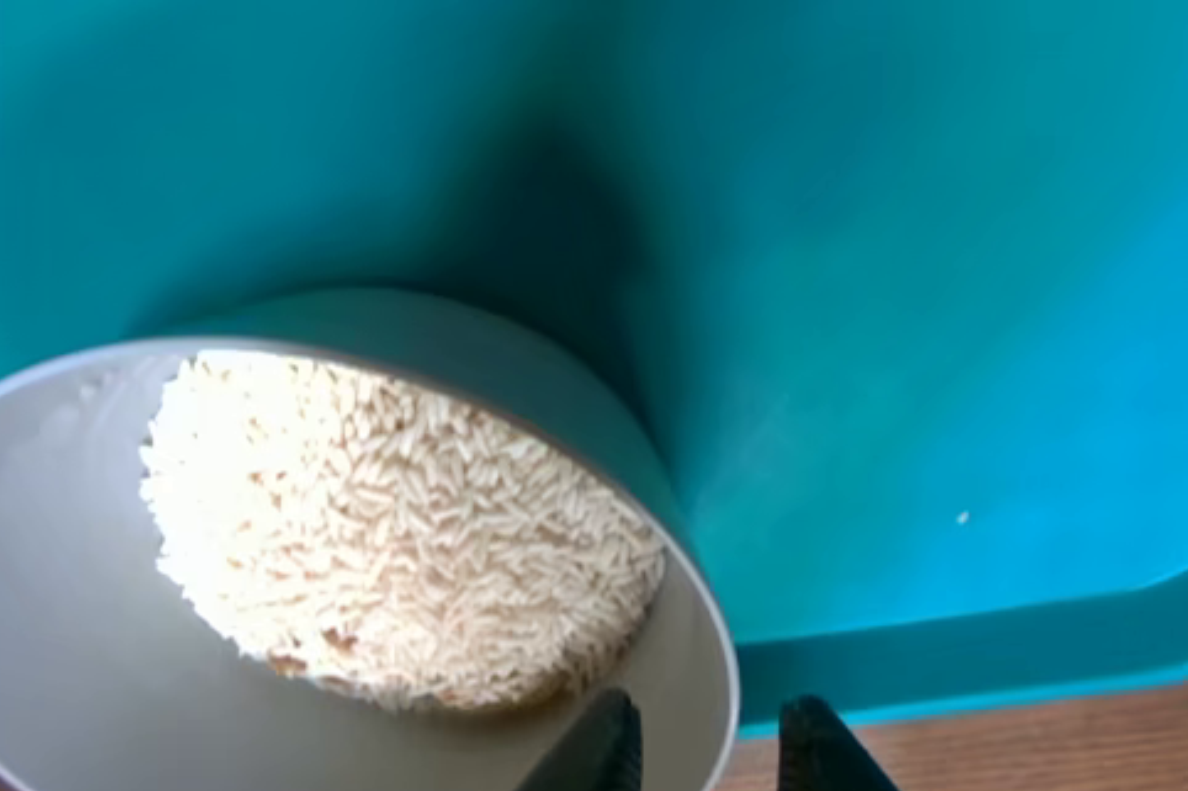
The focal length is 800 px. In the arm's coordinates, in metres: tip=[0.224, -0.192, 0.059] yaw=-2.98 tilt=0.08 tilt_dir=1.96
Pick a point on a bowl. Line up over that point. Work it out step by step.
Bowl: pixel (247, 777)
Going straight down, the gripper lands at: (703, 447)
Offset right in the picture ≈ -0.087 m
Offset up in the picture ≈ -0.054 m
Picture right, in the arm's axes = (cos(yaw), sin(yaw)) = (cos(-2.98), sin(-2.98)) = (-0.987, -0.161)
Picture up, in the arm's axes = (-sin(yaw), cos(yaw)) = (0.161, -0.987)
Move = offset right × picture right + offset up × picture up = -0.087 × (-0.987, -0.161) + (-0.054) × (0.161, -0.987) = (0.077, 0.067) m
Goal = tip + move = (0.224, -0.192) + (0.077, 0.067) = (0.301, -0.125) m
Distance to move = √(0.077² + 0.067²) = 0.102 m
Already lined up (within 0.02 m)? 0.102 ≥ 0.02, so no
